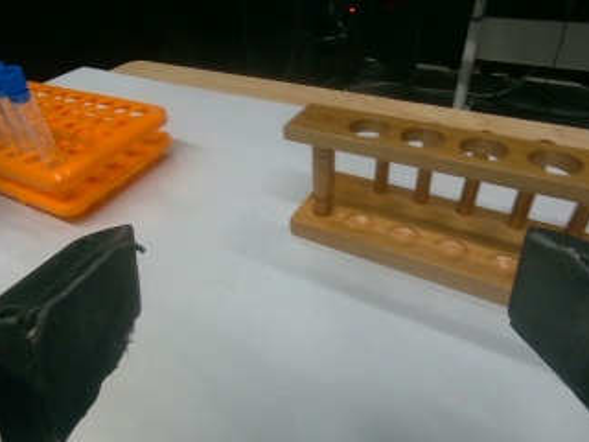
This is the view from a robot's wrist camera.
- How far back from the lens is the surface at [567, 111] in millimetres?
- 1657 mm
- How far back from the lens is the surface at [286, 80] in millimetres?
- 1589 mm
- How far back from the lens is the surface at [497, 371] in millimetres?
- 201 mm
